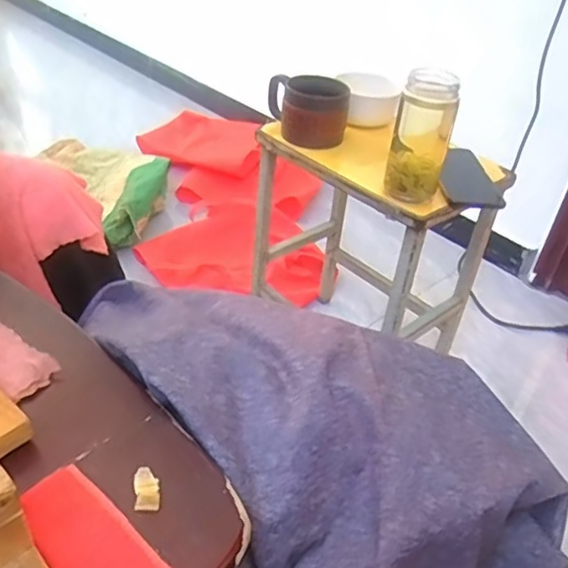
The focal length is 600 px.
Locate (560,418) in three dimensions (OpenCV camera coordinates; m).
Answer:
(0.497, 0.242, 1.079)

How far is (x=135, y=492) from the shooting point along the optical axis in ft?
1.335

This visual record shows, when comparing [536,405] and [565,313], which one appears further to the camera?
[565,313]

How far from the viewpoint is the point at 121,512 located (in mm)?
392

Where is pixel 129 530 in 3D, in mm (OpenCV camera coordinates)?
(-99, 158, 383)

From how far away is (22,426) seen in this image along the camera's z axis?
418mm

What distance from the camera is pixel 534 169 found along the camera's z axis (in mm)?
1254

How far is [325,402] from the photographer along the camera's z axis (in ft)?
1.614

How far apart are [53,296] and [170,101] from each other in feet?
5.048

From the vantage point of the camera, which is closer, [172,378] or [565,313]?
[172,378]

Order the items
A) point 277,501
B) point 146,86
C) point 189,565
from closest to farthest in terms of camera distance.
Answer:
point 189,565
point 277,501
point 146,86

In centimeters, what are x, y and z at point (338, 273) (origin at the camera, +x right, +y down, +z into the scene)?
(11.7, -2.2, 127.7)

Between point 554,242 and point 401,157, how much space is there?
2.439ft

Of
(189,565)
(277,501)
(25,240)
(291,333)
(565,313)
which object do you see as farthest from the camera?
(565,313)

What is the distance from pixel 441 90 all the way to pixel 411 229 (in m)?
0.170

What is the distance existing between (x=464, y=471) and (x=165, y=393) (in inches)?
10.12

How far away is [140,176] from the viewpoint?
1413 mm

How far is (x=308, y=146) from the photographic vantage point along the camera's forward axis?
881 mm

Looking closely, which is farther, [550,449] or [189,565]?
[550,449]

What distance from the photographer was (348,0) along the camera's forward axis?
1.758 meters

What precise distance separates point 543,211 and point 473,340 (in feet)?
1.082

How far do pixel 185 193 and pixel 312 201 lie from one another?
33.4 cm

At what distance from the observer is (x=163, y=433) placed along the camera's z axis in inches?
17.65
